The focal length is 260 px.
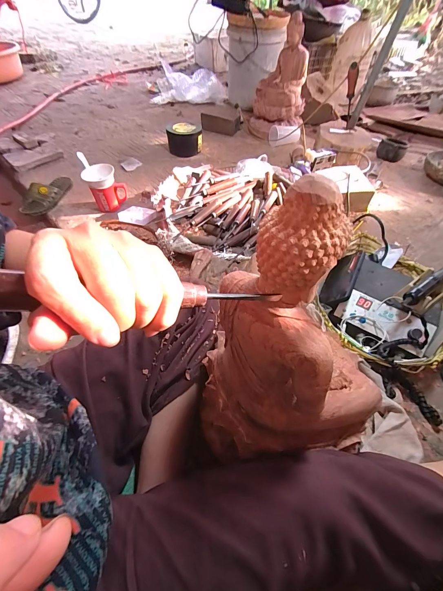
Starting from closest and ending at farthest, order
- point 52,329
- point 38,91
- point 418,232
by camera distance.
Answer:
point 52,329 → point 418,232 → point 38,91

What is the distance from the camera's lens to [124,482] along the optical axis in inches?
14.90

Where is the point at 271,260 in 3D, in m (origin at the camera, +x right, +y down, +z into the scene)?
(0.037, -0.026, 0.196)

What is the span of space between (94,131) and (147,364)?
4.231 feet

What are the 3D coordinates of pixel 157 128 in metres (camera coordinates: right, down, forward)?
(-0.312, -0.812, 1.273)

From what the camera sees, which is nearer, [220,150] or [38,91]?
[220,150]

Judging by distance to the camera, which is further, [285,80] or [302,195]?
[285,80]

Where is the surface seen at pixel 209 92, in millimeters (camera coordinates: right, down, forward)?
(-68, -1176, 1520)

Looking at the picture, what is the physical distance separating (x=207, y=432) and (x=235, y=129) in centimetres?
137.3

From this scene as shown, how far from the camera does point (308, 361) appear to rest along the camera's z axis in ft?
0.68

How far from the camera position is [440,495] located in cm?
27.1

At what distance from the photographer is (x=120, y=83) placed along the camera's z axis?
1.82m

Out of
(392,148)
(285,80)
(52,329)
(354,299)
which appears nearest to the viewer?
(52,329)

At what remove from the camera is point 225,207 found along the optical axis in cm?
74.7

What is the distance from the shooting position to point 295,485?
238 mm

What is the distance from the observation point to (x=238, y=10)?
1.18m

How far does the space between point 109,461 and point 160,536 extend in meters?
0.16

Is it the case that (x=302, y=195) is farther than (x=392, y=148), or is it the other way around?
(x=392, y=148)

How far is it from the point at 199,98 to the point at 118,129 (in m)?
0.54

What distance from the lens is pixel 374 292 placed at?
0.54 meters

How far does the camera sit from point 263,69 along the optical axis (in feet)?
4.28

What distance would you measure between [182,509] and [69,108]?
195.6cm

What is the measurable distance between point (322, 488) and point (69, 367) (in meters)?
0.35
